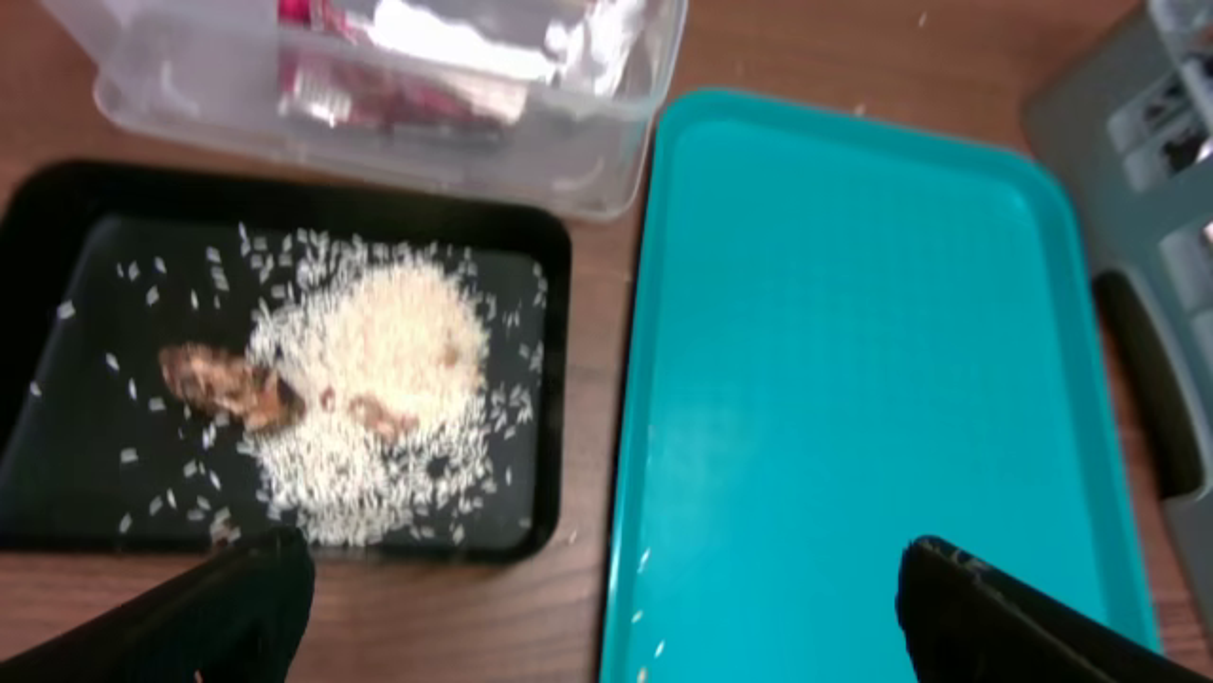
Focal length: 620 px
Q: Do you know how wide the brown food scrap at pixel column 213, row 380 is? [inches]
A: 1.1 inches
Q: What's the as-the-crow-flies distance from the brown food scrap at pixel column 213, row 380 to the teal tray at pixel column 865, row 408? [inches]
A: 13.7 inches
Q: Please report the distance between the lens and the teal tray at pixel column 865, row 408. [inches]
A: 14.4 inches
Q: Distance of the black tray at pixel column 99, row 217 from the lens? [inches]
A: 12.8 inches
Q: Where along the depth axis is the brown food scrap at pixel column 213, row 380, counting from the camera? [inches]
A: 11.3 inches
